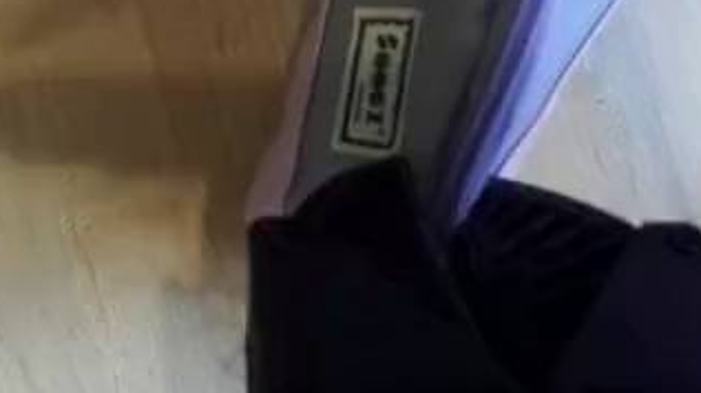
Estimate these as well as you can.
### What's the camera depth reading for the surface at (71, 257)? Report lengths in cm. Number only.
25.7

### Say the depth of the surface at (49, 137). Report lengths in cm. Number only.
25.4

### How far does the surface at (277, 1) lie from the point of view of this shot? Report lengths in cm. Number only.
26.6

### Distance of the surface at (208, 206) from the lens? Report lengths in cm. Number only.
26.4

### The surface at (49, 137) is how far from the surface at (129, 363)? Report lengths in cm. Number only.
7.9

